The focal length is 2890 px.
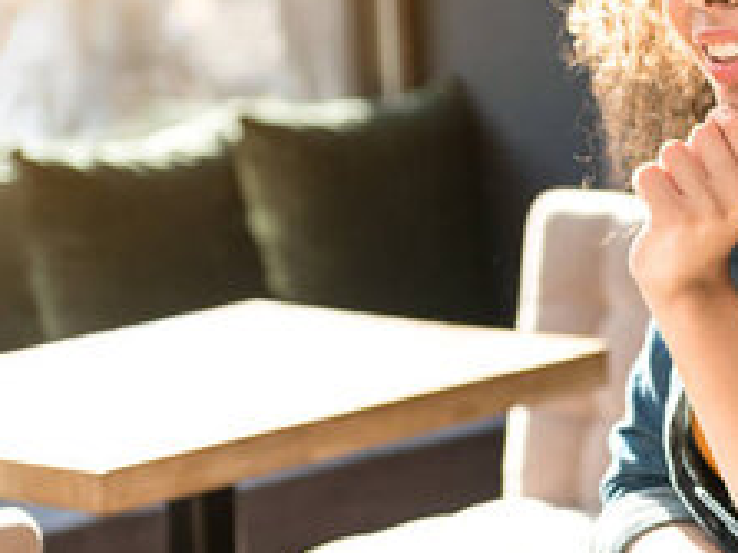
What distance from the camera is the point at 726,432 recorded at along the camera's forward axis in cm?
183

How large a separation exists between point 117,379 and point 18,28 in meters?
1.67

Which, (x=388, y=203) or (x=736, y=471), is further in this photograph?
(x=388, y=203)

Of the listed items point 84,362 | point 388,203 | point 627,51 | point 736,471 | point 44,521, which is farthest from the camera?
point 388,203

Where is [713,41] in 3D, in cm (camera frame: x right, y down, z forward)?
(23, -16, 191)

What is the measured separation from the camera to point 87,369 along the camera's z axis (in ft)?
10.9

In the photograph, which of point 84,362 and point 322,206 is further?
point 322,206

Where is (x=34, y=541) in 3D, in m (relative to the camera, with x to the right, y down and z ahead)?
(-0.24, 0.19, 2.05)

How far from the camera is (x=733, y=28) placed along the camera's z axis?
1898 mm

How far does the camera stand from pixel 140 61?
495 cm

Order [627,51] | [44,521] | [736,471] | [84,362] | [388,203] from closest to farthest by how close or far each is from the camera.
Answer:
1. [736,471]
2. [627,51]
3. [84,362]
4. [44,521]
5. [388,203]

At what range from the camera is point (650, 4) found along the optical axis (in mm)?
2189

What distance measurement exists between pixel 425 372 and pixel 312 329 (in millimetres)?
367

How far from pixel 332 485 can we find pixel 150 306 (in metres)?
0.43

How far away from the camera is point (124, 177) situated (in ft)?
14.9

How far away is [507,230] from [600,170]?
282 millimetres

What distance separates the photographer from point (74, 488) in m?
2.79

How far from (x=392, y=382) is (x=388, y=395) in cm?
7

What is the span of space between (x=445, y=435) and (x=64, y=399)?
144 cm

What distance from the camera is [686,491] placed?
6.50 ft

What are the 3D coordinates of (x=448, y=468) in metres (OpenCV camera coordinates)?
(0.12, 0.30, 4.47)

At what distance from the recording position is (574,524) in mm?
3339

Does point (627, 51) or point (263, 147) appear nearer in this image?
point (627, 51)
